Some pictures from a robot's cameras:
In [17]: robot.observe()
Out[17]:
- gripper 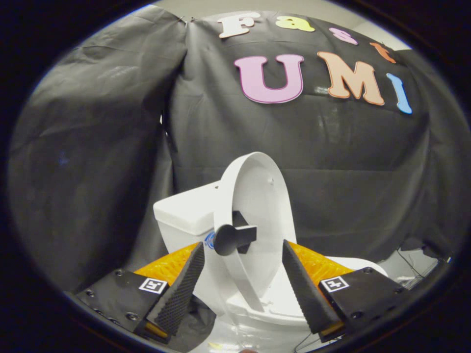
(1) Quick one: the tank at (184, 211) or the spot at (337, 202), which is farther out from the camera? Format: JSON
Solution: {"estimate": "spot at (337, 202)"}
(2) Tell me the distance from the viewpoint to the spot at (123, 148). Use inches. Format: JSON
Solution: {"estimate_in": 16.4}
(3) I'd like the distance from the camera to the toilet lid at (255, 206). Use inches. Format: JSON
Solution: {"estimate_in": 14.6}
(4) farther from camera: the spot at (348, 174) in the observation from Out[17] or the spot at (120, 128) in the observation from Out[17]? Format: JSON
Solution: {"estimate": "spot at (348, 174) in the observation from Out[17]"}
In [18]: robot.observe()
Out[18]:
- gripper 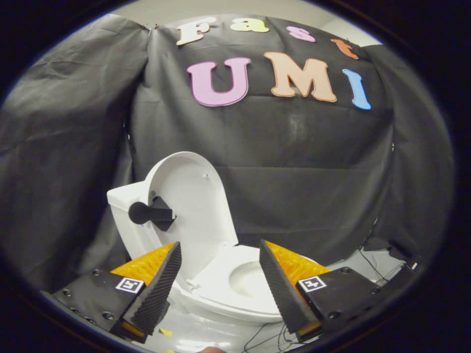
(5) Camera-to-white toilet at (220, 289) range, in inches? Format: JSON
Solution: {"estimate_in": 13.0}
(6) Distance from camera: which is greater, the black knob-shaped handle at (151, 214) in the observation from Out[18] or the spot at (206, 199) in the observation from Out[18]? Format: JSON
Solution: {"estimate": "spot at (206, 199) in the observation from Out[18]"}
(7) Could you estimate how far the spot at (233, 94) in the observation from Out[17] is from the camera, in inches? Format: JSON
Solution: {"estimate_in": 24.3}
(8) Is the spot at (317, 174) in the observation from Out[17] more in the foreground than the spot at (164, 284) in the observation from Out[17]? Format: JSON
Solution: {"estimate": false}
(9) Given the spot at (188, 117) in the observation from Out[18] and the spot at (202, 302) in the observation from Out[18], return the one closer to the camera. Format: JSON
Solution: {"estimate": "spot at (202, 302) in the observation from Out[18]"}
